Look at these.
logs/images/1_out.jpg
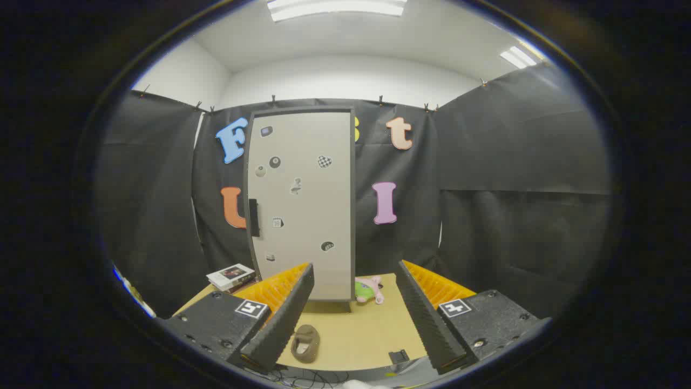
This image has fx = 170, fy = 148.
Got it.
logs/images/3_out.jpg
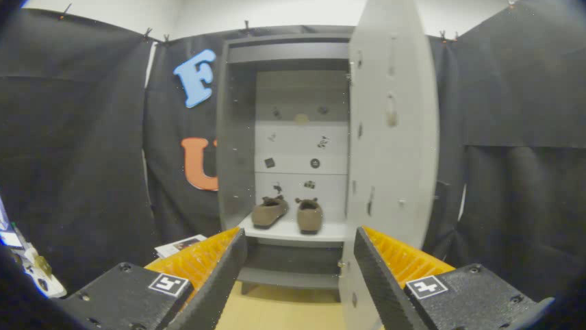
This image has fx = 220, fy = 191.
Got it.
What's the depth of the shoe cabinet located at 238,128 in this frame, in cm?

68.7

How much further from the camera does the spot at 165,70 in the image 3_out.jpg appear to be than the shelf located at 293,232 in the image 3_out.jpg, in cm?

38.9

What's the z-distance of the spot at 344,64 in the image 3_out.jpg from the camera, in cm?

61.8

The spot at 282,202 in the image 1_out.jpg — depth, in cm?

47.9

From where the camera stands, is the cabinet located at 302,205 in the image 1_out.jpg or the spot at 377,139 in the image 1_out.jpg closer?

cabinet located at 302,205 in the image 1_out.jpg

